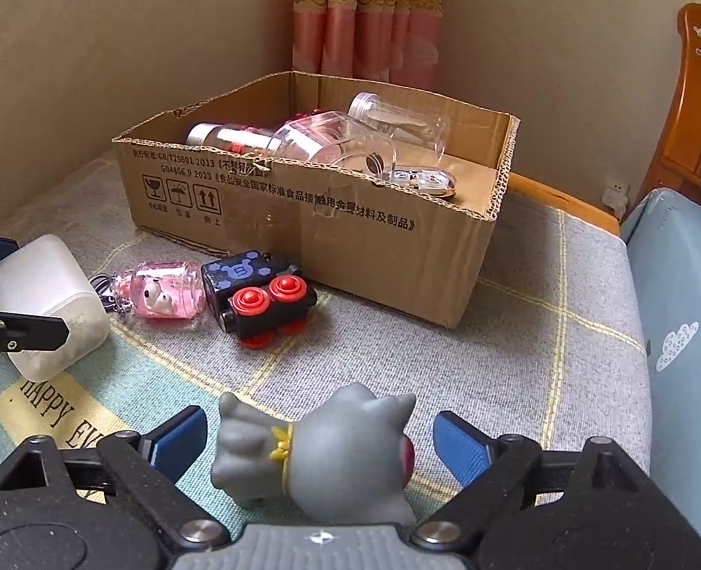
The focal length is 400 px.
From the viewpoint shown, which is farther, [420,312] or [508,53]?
[508,53]

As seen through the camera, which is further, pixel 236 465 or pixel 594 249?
pixel 594 249

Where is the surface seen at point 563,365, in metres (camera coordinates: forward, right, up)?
(0.220, 0.131, -0.046)

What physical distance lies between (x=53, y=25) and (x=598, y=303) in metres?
0.567

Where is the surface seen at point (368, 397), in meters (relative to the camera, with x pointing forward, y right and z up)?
(0.127, 0.006, -0.036)

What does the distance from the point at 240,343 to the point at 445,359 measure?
0.367ft

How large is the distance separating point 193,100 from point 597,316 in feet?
1.871

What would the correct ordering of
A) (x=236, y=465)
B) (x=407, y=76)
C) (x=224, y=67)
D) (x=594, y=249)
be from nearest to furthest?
1. (x=236, y=465)
2. (x=594, y=249)
3. (x=224, y=67)
4. (x=407, y=76)

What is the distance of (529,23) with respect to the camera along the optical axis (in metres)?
0.950

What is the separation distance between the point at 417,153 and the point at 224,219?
8.88 inches

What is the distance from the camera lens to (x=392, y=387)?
0.656 feet

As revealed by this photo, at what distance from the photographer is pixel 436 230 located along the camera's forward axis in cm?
18.9

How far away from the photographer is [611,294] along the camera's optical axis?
11.00 inches

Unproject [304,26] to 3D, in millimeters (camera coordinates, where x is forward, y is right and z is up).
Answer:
(595, -70, 449)

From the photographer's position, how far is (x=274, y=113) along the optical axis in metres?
0.412

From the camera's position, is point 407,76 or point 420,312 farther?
point 407,76

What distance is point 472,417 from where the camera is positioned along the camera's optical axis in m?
0.189

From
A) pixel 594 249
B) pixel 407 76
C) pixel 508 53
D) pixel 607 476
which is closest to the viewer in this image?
pixel 607 476

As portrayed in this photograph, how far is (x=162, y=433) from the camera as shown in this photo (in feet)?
0.329

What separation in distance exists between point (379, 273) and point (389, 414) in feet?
0.355

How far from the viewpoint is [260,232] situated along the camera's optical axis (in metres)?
0.236

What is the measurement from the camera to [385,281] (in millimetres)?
221

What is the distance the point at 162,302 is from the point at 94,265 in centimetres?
9.7
